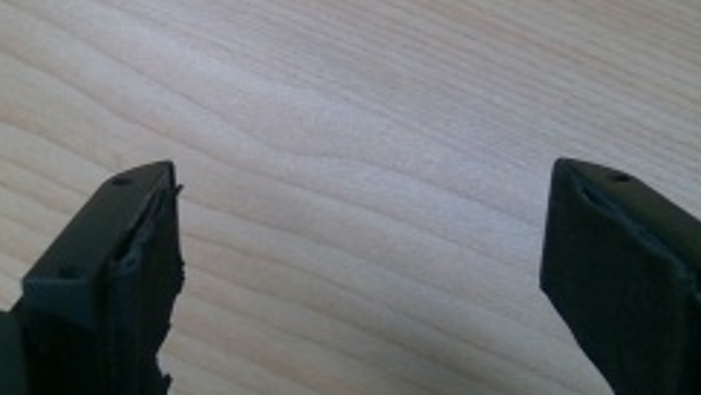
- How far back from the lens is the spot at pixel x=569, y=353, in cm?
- 14 cm
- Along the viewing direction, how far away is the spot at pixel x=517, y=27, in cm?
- 17 cm
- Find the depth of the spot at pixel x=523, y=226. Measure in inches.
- 6 in
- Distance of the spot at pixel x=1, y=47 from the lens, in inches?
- 6 in
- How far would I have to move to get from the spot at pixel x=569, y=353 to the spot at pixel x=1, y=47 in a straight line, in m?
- 0.16 m
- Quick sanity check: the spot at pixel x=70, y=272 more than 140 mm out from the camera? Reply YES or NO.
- NO
